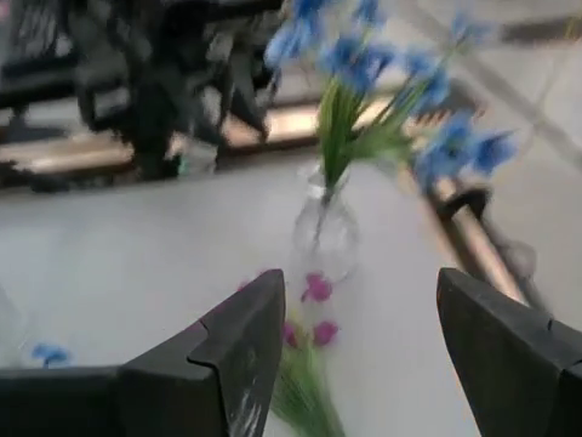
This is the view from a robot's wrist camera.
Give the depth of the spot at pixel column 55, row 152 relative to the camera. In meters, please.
Estimated at 0.680 m.

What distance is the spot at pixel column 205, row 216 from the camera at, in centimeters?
Around 54.2 cm.

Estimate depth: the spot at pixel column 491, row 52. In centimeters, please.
Estimated at 297.0 cm.

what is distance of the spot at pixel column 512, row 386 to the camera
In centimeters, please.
That's 6.7 cm.

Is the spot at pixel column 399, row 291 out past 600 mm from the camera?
no

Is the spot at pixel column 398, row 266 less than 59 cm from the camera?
yes

